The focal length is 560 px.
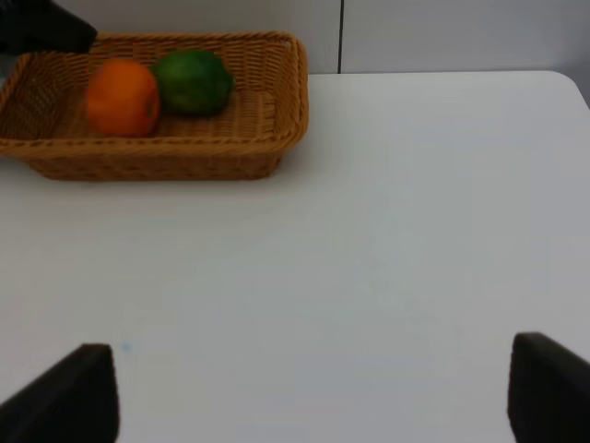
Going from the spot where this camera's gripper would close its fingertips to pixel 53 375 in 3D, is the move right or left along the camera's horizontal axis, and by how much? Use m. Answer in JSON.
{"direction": "left", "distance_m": 0.045}

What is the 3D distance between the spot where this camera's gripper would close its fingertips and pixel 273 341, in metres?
0.323

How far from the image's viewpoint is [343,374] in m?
0.418

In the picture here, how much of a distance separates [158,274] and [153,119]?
18.3 cm

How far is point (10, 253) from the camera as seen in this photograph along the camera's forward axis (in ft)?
1.624

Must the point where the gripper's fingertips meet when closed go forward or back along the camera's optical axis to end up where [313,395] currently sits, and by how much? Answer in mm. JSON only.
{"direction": "forward", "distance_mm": 287}

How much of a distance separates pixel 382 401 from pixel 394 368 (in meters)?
0.029

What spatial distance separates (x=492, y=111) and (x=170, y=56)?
363 millimetres

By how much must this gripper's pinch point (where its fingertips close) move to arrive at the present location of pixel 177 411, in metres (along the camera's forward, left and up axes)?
(0.278, 0.087, -0.102)

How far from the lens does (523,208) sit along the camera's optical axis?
0.538m

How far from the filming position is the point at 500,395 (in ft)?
1.336

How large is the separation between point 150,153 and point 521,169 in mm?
366

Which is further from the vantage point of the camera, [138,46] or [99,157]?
[138,46]

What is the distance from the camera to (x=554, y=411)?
0.105 metres

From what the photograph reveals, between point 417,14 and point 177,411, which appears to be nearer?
point 177,411

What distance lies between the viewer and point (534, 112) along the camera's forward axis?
643 millimetres

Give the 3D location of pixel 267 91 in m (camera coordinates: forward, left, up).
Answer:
(0.661, 0.034, 0.155)

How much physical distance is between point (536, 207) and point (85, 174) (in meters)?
0.432

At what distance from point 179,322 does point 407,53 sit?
42.6cm

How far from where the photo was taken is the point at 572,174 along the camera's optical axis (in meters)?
0.572

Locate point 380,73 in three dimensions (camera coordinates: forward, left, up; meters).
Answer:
(0.694, -0.102, 0.185)

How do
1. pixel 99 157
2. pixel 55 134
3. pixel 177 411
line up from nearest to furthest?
pixel 177 411
pixel 99 157
pixel 55 134

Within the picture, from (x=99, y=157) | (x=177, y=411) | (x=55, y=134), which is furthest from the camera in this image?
(x=55, y=134)

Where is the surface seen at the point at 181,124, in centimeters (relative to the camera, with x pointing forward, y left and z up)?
(62.0, 12.8, 11.0)

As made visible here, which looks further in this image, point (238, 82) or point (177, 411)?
point (238, 82)

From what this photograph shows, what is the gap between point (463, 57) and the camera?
26.81 inches

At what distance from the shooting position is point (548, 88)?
67.7cm
